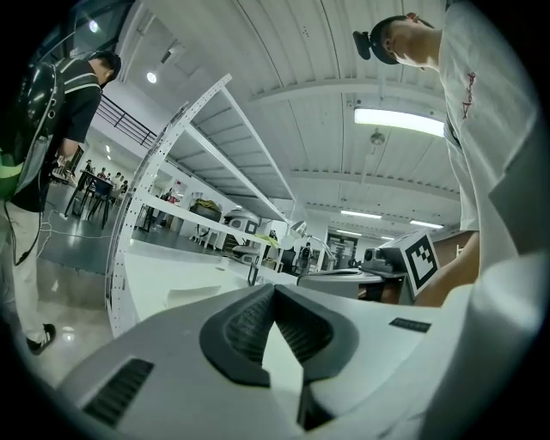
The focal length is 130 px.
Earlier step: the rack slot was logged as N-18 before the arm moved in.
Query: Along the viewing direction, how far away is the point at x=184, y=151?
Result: 0.78 m
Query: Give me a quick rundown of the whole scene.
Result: A wide fisheye view of a large indoor space with a white ribbed ceiling and bright strip lights. A gripper with dark ridged fingers is in the foreground, with a white perforated metal rack beyond it. One person stands at left, another in a white shirt is close on the right, and more people and furniture are in the background.
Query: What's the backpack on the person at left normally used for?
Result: Carrying belongings on your back
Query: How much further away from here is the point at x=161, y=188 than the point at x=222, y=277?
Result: 4.28 m
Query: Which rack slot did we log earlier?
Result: The rack slot was logged as N-18.
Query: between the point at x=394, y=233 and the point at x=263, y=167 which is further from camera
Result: The point at x=394, y=233
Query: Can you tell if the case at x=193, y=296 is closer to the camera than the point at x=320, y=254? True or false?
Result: True
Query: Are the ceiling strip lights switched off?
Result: No, they're lit.
